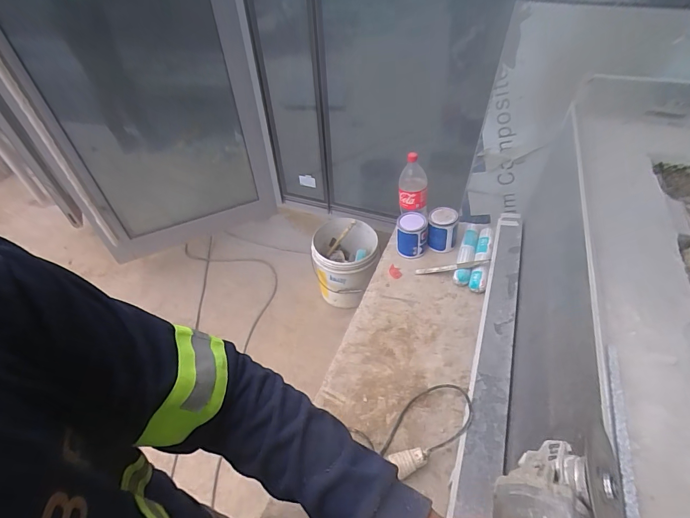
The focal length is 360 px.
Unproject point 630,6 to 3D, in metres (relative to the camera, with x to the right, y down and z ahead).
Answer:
(0.815, -0.722, 1.016)

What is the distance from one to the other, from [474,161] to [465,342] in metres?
0.776

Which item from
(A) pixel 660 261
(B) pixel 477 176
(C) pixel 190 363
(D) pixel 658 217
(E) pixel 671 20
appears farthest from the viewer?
(B) pixel 477 176

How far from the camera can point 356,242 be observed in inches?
68.25

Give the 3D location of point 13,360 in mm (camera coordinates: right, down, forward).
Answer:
(-184, 56, 198)

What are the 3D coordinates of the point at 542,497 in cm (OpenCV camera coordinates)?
(16.2, 19.5, 29.0)

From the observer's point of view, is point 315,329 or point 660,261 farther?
point 315,329

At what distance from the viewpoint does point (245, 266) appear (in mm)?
2080

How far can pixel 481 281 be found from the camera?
3.552ft

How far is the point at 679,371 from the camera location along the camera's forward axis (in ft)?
1.524

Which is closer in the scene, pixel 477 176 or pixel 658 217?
pixel 658 217

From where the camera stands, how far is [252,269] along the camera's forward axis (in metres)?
2.072

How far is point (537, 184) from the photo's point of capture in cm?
130.3

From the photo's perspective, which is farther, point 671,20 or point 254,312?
point 254,312

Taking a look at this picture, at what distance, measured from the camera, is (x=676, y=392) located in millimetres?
449

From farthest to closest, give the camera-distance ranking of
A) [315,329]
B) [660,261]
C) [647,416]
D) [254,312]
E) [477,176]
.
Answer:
[254,312] → [315,329] → [477,176] → [660,261] → [647,416]

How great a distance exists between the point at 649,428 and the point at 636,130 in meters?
0.839

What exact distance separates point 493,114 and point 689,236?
76.5 centimetres

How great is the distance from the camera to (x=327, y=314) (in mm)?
1786

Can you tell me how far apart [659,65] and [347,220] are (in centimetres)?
120.2

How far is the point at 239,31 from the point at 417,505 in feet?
5.447

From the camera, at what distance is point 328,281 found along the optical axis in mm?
1634

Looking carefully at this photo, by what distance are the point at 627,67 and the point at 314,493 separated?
4.744ft
